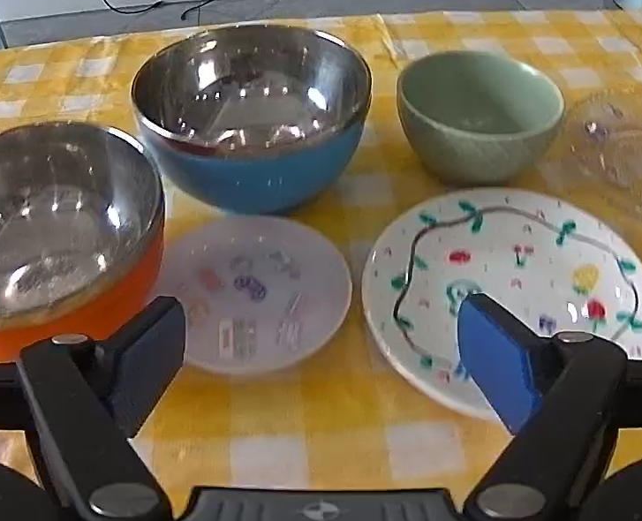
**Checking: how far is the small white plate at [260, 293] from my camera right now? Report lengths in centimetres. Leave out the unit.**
31.6

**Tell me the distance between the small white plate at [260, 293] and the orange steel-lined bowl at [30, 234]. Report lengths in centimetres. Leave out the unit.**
11.3

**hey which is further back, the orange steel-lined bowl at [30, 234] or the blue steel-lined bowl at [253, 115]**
blue steel-lined bowl

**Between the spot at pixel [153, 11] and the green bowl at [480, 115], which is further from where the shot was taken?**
spot at pixel [153, 11]

